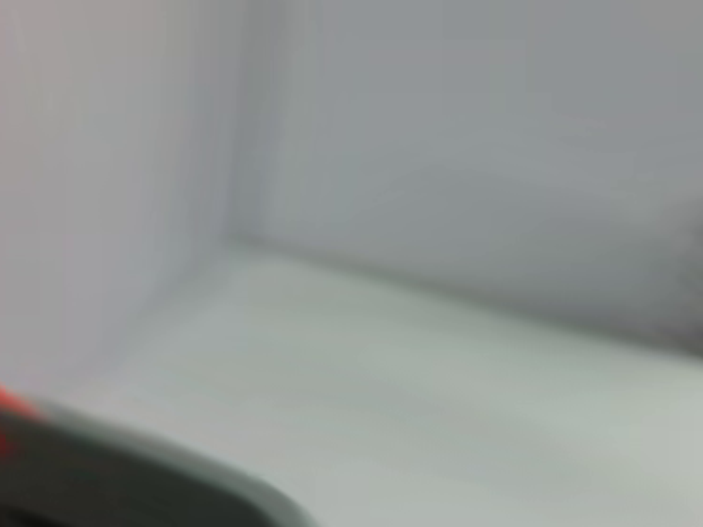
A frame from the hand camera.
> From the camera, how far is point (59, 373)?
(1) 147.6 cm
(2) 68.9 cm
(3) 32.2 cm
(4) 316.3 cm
2
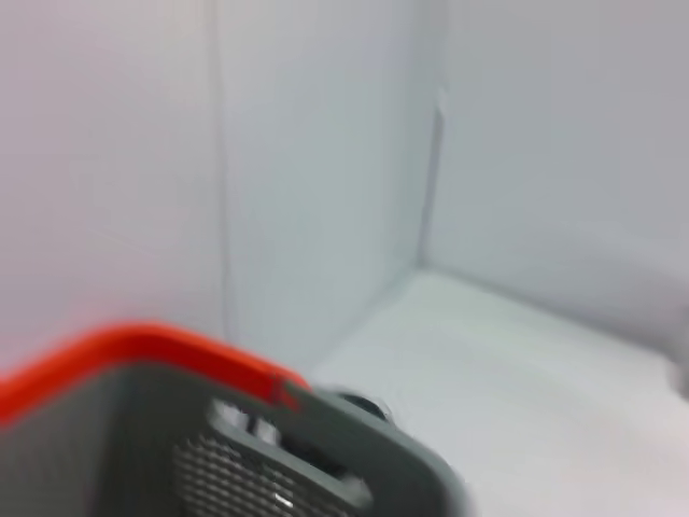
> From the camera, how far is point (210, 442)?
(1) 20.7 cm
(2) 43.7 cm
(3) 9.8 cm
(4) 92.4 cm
2
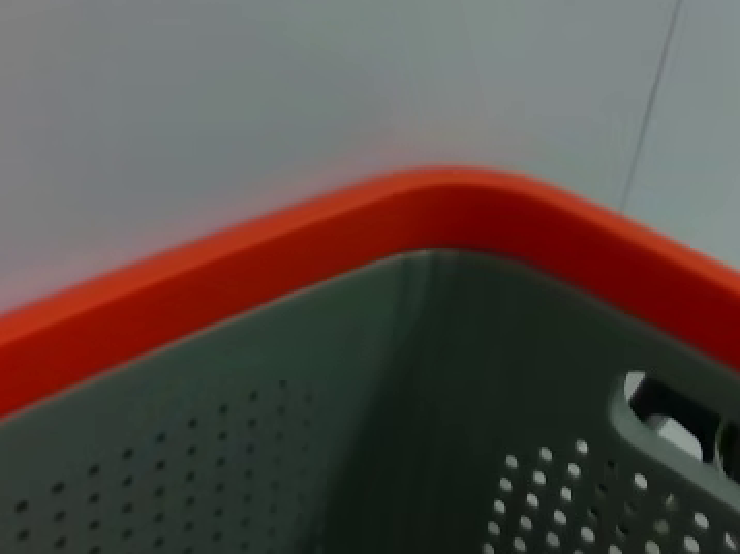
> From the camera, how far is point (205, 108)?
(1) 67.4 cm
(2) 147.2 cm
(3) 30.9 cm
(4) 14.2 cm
3
